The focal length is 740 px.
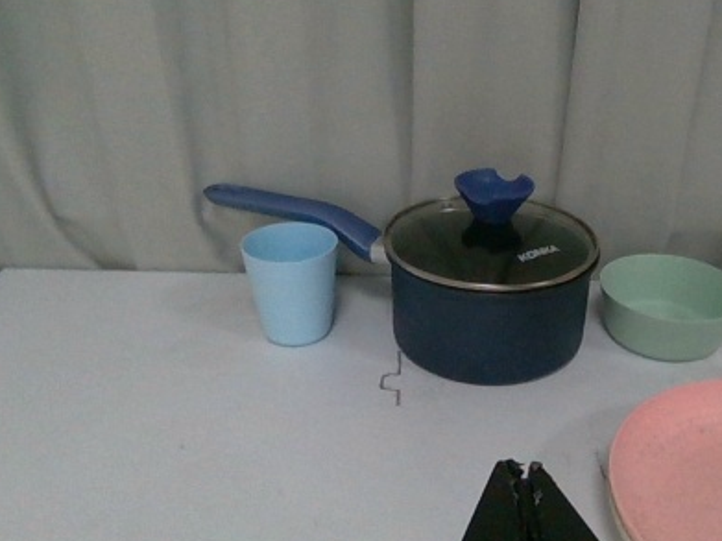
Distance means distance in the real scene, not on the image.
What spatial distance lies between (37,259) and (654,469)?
58.9 centimetres

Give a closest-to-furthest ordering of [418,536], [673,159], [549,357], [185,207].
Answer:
1. [418,536]
2. [549,357]
3. [673,159]
4. [185,207]

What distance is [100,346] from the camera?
2.044ft

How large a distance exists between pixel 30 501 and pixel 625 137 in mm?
512

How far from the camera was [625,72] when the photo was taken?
0.571 metres

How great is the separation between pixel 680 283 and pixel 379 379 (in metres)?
0.288

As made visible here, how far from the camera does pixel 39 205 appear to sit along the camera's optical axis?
693 mm

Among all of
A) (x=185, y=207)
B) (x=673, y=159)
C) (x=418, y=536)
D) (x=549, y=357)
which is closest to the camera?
(x=418, y=536)

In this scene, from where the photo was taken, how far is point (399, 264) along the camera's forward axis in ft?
1.791

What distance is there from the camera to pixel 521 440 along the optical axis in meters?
0.496

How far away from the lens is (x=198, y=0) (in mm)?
590

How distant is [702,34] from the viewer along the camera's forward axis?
1.803 ft

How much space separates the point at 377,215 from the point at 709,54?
30.3 cm

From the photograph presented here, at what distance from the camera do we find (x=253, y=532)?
1.430 ft

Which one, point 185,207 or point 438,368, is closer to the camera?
point 438,368

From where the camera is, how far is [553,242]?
56.0cm

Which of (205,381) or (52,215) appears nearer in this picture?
(205,381)

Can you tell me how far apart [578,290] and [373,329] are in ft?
0.595

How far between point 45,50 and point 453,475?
0.460 m

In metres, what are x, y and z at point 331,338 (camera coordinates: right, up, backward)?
(-0.023, -0.058, -0.621)

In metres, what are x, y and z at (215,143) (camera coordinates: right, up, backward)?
(-0.122, 0.107, -0.647)

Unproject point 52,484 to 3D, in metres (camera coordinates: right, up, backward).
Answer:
(-0.196, -0.138, -0.485)
